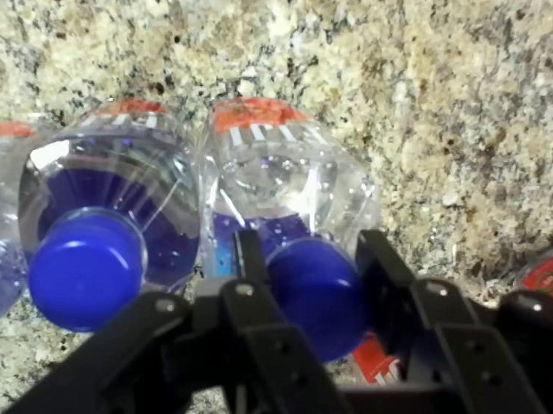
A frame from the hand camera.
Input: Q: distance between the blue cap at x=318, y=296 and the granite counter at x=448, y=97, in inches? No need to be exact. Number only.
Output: 9
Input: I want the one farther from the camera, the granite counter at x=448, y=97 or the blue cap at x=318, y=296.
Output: granite counter
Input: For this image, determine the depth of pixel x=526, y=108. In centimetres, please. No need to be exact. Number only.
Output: 34
